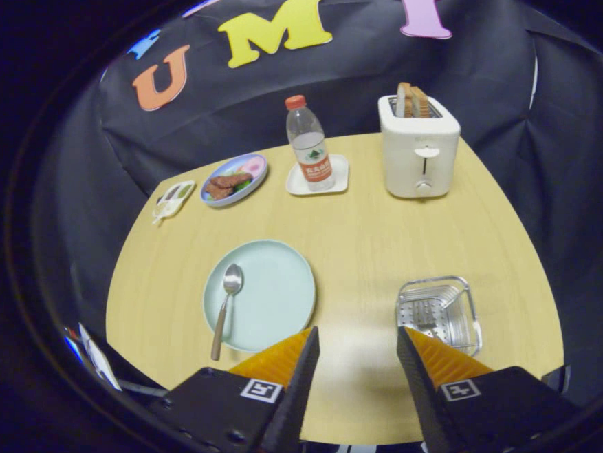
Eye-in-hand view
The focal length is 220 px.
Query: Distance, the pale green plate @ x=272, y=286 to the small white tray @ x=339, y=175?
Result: That's roughly 11.9 inches.
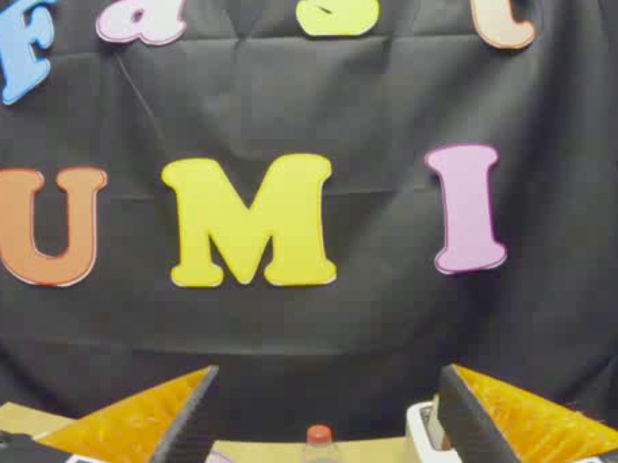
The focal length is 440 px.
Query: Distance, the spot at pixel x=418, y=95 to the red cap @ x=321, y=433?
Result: That's roughly 28.5 inches.
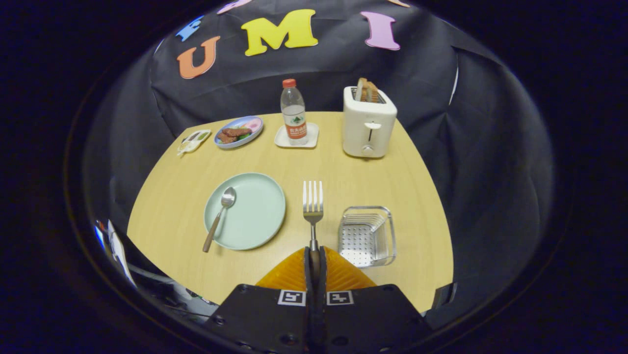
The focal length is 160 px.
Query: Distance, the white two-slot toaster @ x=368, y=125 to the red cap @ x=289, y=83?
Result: That's roughly 8.3 inches.
